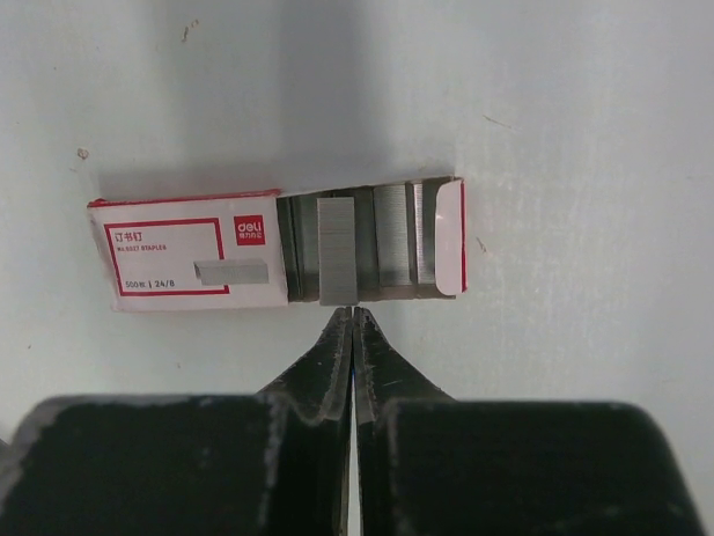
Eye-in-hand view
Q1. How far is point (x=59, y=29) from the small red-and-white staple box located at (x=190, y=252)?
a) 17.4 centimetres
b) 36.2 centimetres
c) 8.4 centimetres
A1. c) 8.4 centimetres

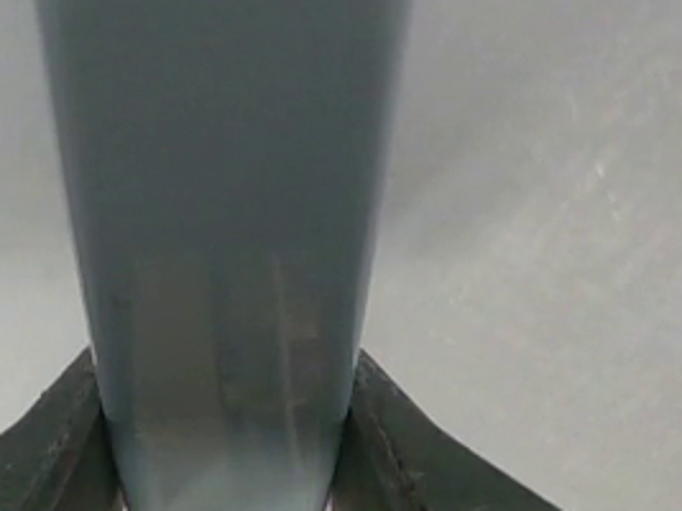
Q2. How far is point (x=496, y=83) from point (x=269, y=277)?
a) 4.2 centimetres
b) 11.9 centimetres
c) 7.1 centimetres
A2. c) 7.1 centimetres

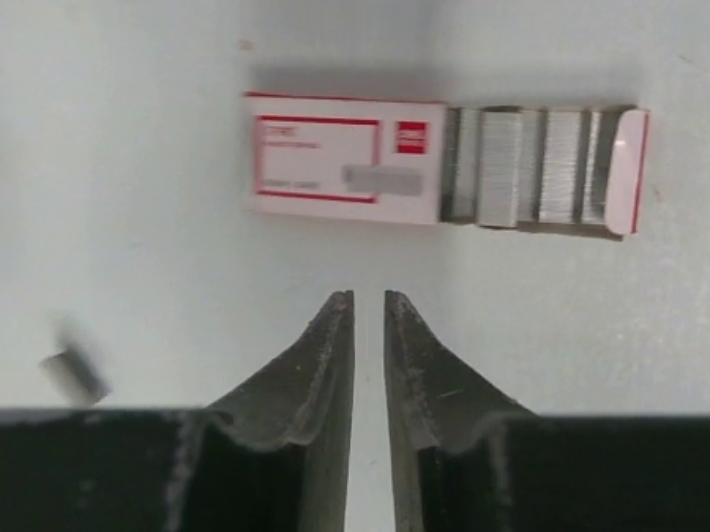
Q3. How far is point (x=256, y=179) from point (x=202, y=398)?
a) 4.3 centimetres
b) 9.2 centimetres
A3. b) 9.2 centimetres

